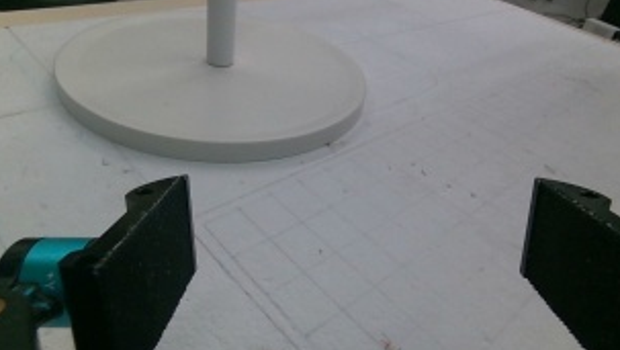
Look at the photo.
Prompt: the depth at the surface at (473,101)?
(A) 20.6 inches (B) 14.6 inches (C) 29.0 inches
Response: B

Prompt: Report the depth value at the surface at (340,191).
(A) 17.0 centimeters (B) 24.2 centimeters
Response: B

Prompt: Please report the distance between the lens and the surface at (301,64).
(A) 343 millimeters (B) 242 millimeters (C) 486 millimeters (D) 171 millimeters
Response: A

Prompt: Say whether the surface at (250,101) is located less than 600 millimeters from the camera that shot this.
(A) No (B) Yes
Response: B

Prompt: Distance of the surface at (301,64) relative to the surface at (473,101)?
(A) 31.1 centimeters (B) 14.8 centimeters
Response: B

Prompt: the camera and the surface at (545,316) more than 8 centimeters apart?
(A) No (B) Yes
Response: B

